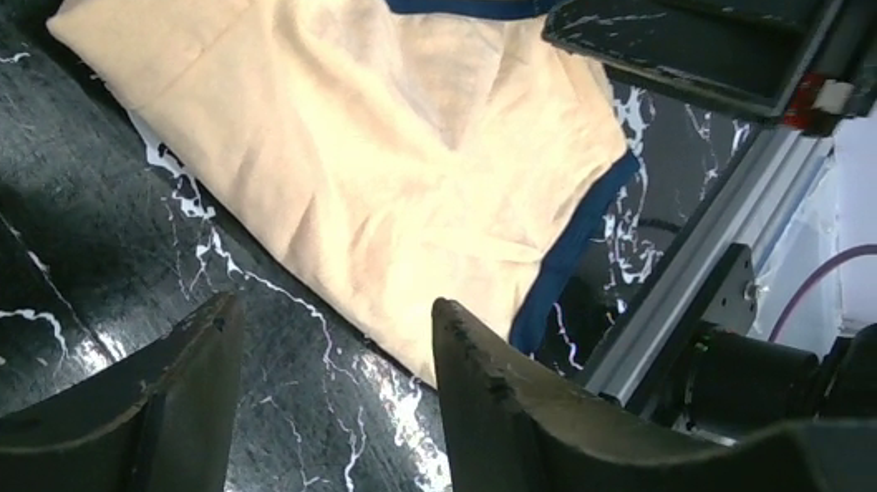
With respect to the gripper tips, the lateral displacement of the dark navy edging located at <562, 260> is 0.09 m right.
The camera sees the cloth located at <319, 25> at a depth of 0.16 m.
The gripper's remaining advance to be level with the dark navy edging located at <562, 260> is 0.09 m.
